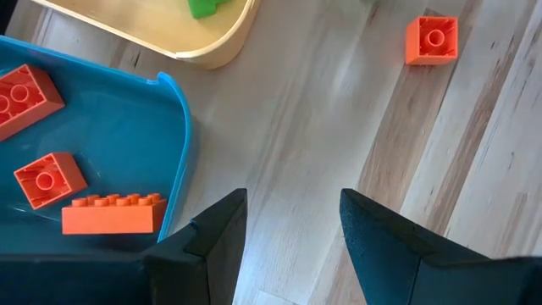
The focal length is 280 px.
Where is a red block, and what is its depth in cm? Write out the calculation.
Pixel: (49, 178)
Edge pixels: (39, 158), (60, 199)
Size in pixels = sqrt((60 - 39)**2 + (199 - 158)**2) = 46 px
True size ~ 3.4 cm
Depth = focal length * true size / size in pixels = 280 * 3.4 / 46 = 20.7 cm
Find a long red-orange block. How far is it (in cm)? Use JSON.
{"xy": [113, 214], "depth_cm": 19.5}
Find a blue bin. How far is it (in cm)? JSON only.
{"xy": [121, 125], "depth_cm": 22.6}
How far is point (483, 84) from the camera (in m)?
0.237
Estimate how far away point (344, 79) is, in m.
0.234
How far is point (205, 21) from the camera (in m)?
0.227
